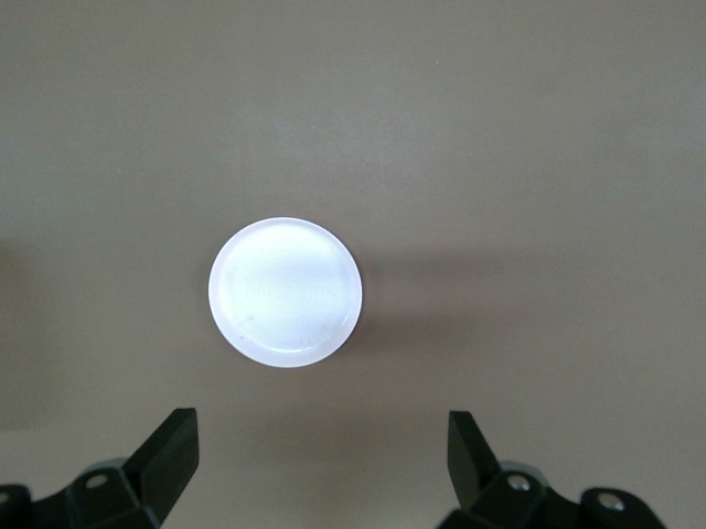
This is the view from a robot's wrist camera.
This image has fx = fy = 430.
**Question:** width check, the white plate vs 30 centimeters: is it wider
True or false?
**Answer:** False

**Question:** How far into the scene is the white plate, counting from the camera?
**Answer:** 52.9 centimeters

